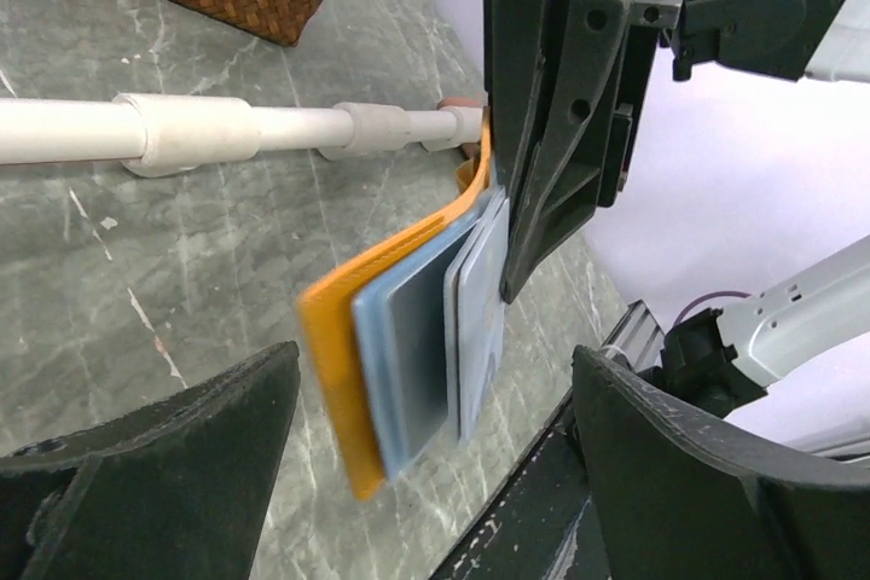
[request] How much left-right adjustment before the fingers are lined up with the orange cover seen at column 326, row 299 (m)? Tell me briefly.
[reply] Roughly 0.027 m to the left.
